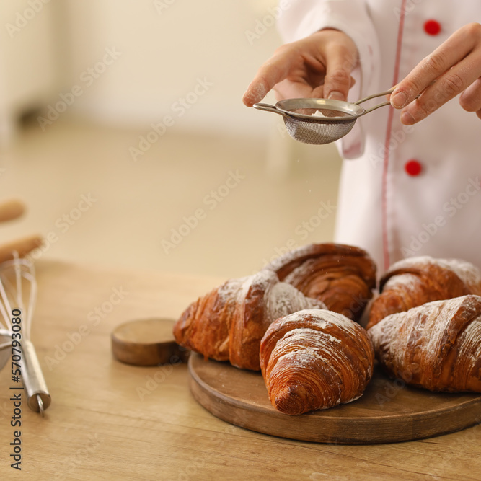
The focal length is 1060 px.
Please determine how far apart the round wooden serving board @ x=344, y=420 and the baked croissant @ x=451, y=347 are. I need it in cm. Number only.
10.0
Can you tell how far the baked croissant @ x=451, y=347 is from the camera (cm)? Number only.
80.8
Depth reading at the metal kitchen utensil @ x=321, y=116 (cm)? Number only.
82.6
